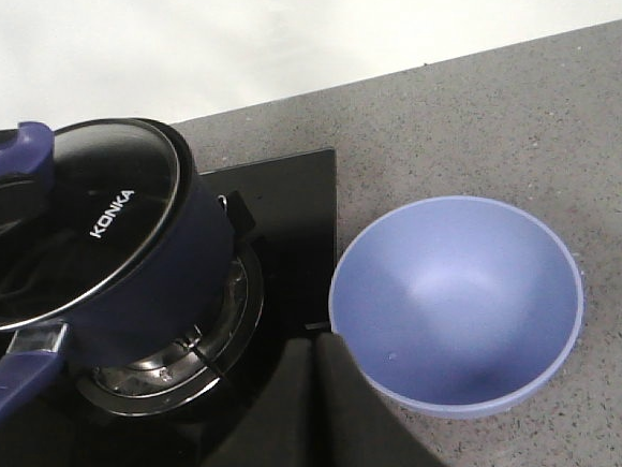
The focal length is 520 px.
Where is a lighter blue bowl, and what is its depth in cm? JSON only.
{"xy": [459, 300], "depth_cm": 38.6}
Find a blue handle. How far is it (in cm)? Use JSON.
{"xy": [3, 398], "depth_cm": 27.0}
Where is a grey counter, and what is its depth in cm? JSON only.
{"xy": [572, 127], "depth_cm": 46.5}
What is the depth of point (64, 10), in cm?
52.7
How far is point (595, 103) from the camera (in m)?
0.473
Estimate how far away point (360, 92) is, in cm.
57.6
